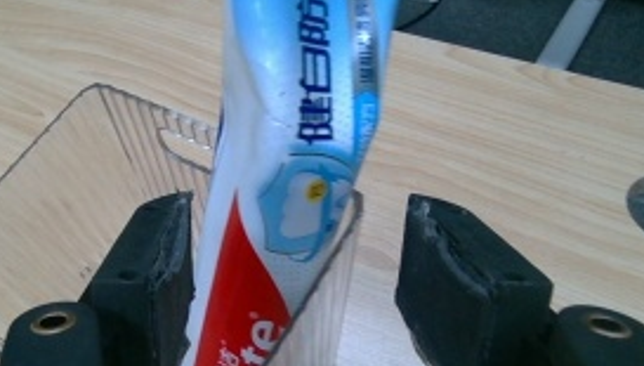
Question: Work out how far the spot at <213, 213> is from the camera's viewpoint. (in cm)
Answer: Around 13.6 cm.

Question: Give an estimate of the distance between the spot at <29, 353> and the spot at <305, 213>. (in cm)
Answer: Around 7.3 cm.

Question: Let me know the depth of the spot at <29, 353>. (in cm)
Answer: Around 5.7 cm.

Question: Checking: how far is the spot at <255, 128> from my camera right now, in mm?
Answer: Around 118 mm.

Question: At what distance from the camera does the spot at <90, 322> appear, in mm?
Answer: Around 64 mm.

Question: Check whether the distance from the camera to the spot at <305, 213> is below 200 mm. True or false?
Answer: True.

